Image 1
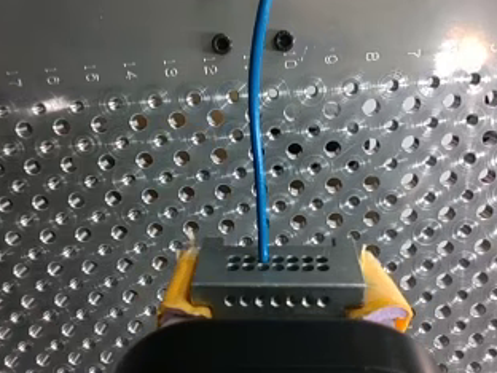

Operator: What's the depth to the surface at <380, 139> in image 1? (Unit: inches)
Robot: 9.7
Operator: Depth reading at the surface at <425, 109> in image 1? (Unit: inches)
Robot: 9.5
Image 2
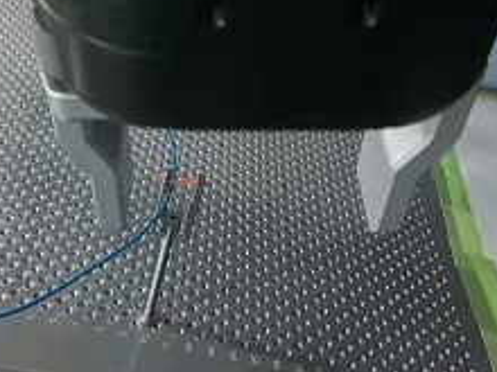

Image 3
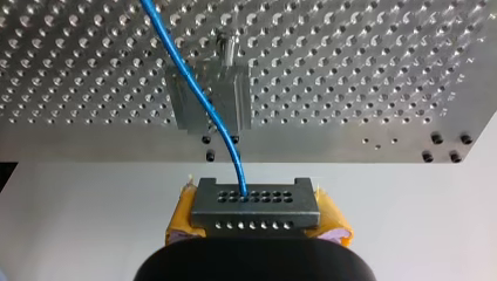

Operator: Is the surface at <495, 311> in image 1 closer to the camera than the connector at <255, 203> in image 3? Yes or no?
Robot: no
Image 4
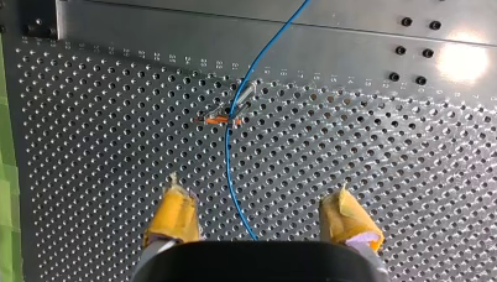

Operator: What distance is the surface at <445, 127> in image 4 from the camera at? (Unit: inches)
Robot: 17.3
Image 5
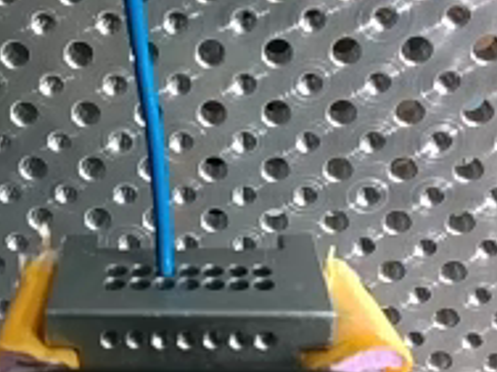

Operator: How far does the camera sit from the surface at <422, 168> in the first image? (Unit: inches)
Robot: 9.8
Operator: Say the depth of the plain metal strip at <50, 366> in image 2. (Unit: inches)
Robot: 21.5
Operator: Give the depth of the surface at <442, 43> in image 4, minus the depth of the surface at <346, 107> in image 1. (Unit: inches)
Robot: 6.7
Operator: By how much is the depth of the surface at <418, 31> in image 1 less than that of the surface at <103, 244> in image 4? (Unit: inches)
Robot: 13.5
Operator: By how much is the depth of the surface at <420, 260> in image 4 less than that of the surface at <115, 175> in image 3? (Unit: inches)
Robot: 16.1
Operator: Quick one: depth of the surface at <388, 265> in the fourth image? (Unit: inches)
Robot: 19.9
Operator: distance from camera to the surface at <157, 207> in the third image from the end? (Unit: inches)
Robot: 32.9
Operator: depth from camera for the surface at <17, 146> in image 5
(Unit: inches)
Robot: 10.0
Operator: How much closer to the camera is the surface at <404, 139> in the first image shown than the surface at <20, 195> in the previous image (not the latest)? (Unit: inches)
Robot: 12.8
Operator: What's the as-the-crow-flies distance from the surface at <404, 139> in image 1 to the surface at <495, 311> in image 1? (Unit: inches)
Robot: 4.6
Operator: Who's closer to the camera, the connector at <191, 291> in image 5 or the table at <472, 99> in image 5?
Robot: connector
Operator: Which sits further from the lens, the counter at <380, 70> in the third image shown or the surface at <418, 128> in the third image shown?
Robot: surface at <418, 128> in the third image shown
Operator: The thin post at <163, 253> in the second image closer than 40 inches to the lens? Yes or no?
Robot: yes
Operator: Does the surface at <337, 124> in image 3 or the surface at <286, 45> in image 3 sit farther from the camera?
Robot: surface at <337, 124> in image 3
